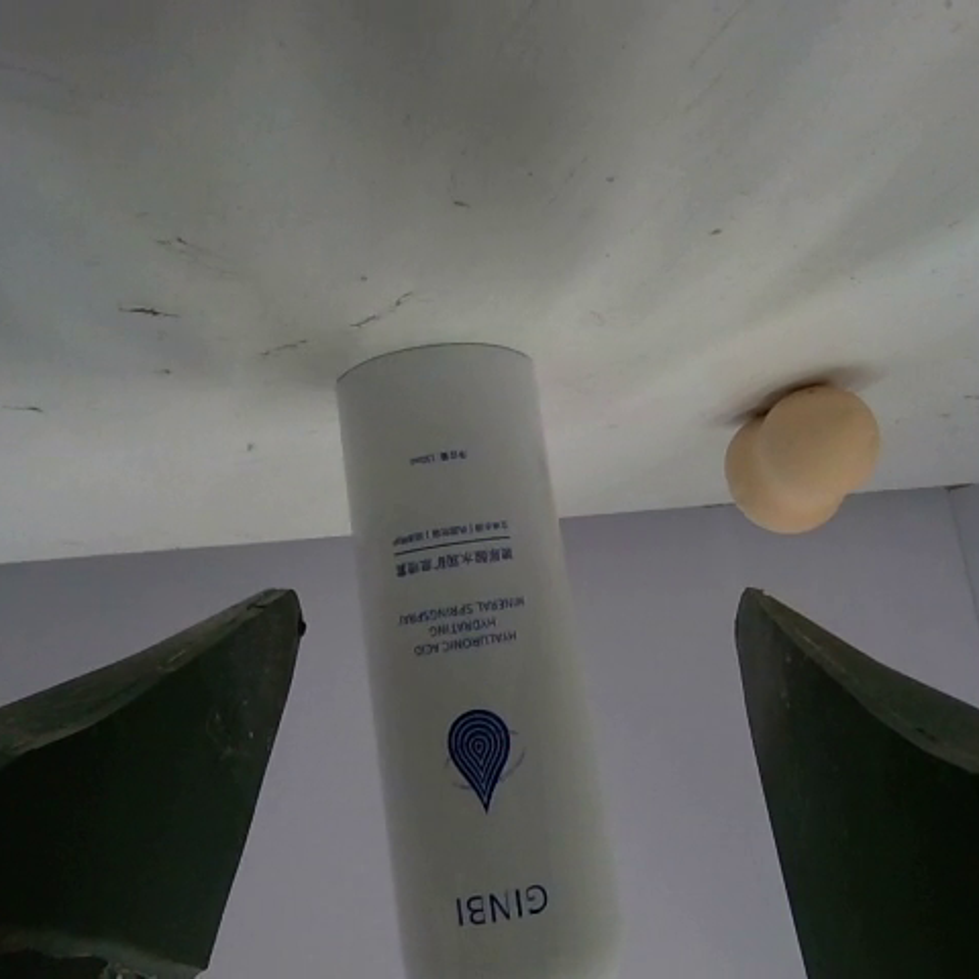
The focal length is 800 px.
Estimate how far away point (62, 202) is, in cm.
9.3
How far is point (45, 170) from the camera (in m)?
0.09
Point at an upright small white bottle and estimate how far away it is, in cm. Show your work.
Location: (478, 714)
Edge pixels: (372, 680), (576, 655)
Span in the image = √((576 − 372)² + (680 − 655)²) = 206 px
Actual span ≈ 4.0 cm
Depth = focal length × actual span / span in the image = 800 × 4.0 / 206 = 15.5 cm
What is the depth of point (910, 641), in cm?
61.3
